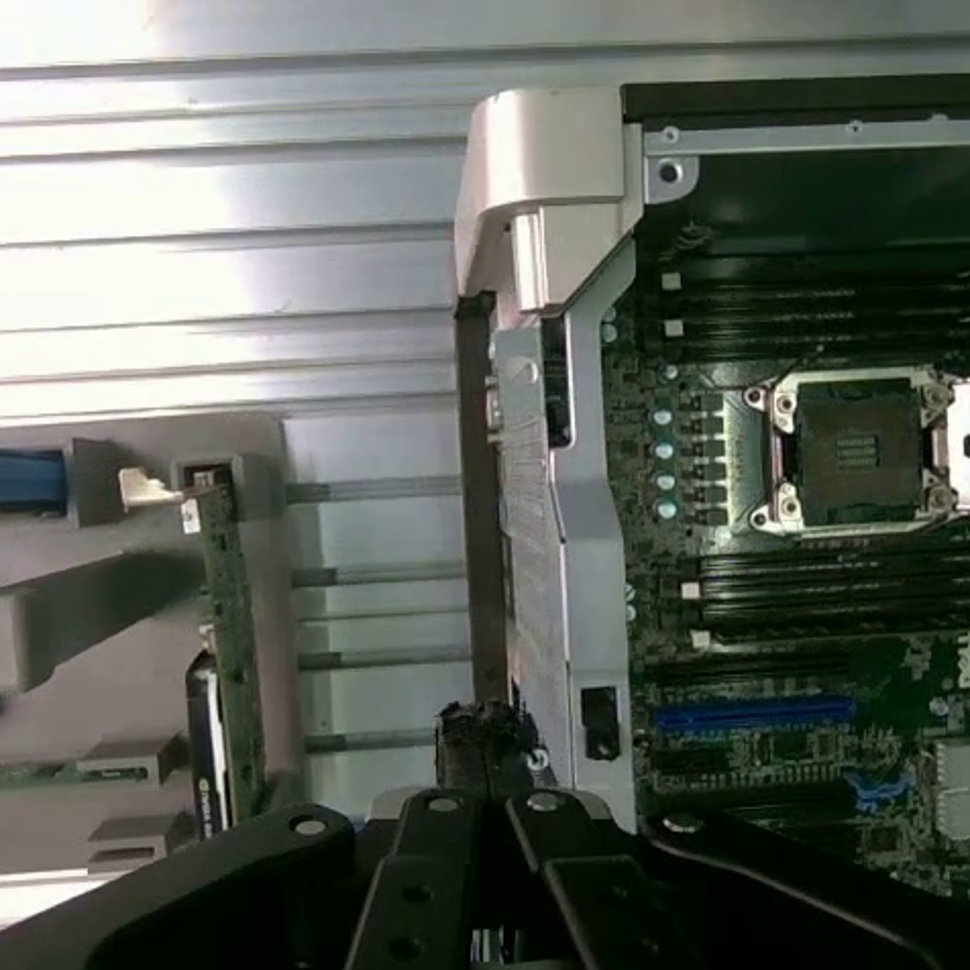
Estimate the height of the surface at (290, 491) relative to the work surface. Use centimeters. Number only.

0

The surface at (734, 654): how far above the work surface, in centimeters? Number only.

2

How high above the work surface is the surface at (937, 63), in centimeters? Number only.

0

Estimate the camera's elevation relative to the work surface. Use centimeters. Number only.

38

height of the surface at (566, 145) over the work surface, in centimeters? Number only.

17

